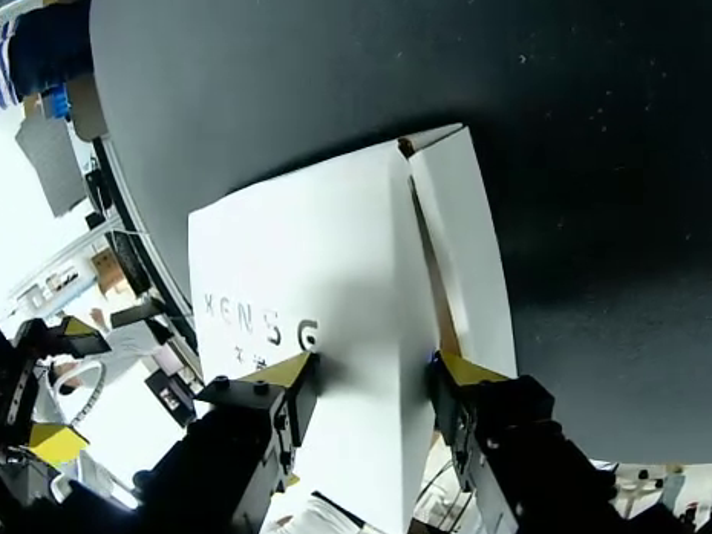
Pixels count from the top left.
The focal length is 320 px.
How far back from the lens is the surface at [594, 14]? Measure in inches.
approx. 2.0 inches
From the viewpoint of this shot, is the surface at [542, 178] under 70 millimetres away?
no
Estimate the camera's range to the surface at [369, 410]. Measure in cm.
approx. 10.2 centimetres
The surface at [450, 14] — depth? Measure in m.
approx. 0.080 metres
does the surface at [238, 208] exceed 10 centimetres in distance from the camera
yes
